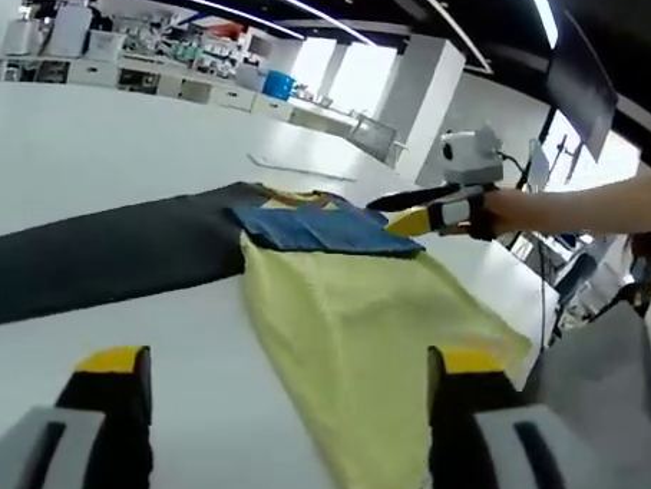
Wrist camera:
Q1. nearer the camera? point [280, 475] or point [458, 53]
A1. point [280, 475]

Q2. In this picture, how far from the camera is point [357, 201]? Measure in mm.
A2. 621

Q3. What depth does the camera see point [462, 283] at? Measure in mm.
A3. 475

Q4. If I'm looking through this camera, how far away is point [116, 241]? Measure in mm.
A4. 228

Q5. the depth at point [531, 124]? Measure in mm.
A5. 3972

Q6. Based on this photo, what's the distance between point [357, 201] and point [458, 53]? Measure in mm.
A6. 5032

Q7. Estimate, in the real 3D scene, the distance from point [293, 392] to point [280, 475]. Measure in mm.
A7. 64

